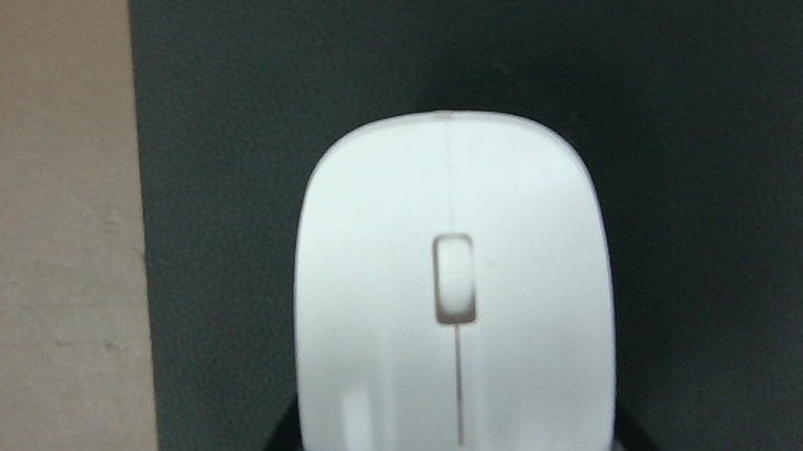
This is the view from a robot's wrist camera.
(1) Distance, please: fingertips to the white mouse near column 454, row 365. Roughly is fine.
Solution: Approx. 4 centimetres
